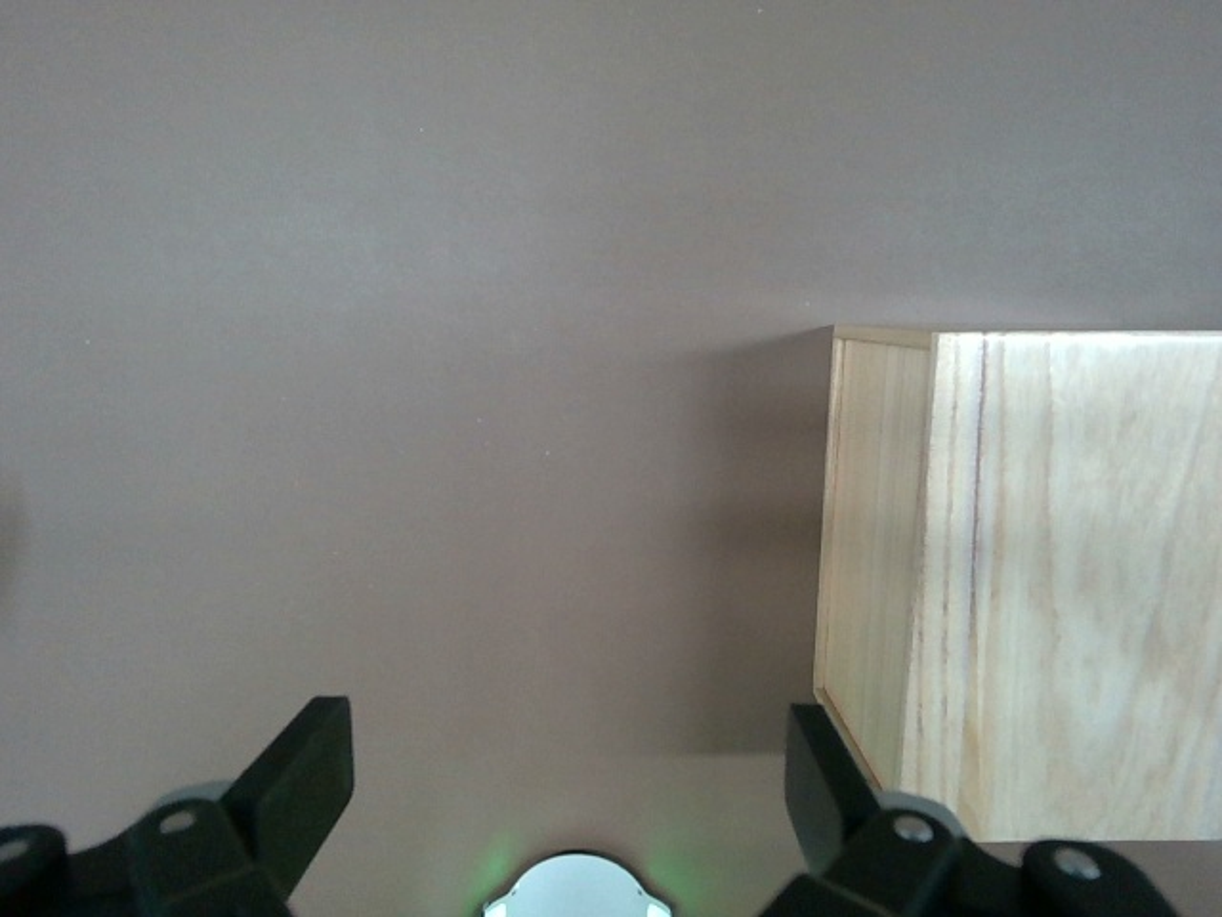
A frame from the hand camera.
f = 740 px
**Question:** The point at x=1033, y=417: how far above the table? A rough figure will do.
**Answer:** 21 cm

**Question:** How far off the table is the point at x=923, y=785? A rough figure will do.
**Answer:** 21 cm

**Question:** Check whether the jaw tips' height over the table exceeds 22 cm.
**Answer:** Yes

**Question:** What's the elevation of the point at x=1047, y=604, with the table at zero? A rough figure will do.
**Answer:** 21 cm

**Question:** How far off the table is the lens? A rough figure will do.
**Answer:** 65 cm

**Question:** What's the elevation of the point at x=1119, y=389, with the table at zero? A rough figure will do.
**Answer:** 21 cm

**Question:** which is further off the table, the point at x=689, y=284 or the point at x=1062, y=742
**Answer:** The point at x=1062, y=742

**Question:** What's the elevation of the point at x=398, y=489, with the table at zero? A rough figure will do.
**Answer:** 0 cm

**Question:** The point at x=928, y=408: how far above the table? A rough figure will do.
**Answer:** 20 cm

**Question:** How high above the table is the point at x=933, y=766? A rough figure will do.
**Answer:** 21 cm

